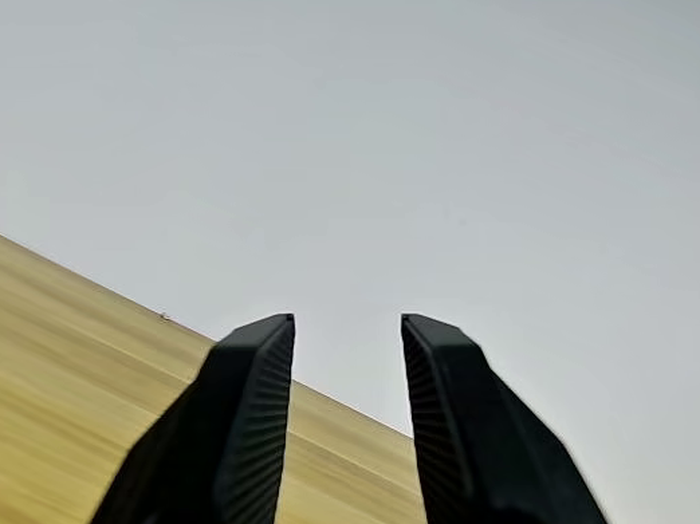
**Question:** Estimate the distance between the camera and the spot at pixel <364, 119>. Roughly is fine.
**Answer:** 27 inches.

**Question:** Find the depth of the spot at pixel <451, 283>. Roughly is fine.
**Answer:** 27 inches.

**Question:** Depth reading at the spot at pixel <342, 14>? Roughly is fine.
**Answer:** 26 inches.

